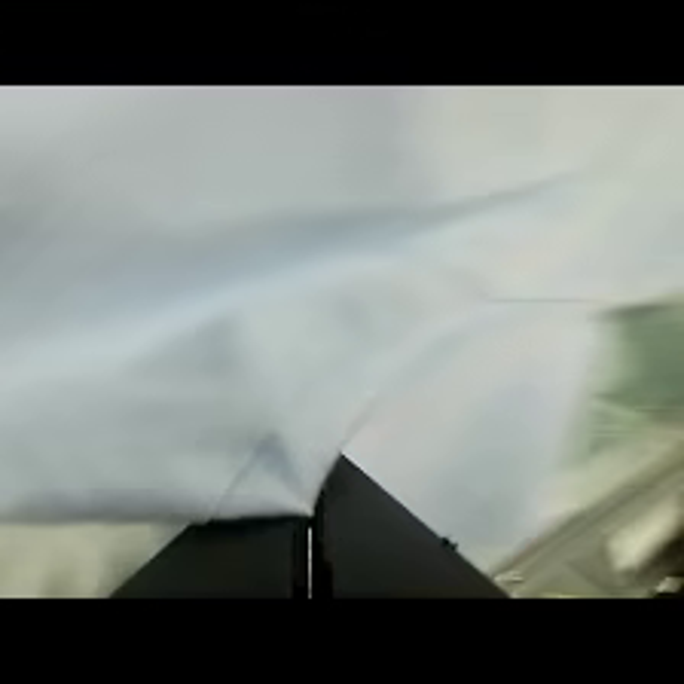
Question: I'd like the distance from the camera to the spot at (679,352). I need it in millimetres. Just the number.
Answer: 379

